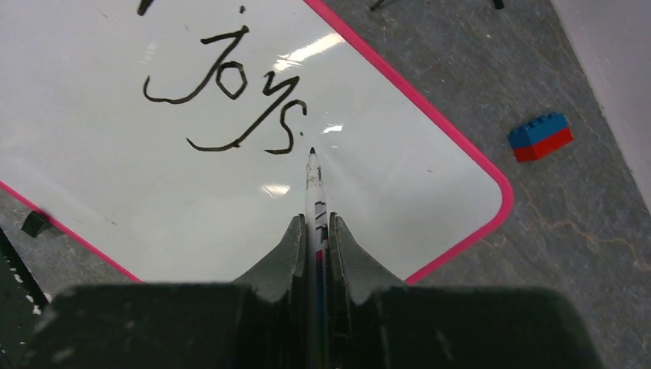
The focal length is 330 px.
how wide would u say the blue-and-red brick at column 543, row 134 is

4.6 centimeters

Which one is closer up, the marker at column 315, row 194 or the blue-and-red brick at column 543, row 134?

the marker

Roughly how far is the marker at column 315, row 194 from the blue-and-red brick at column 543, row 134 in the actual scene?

38.6 centimeters

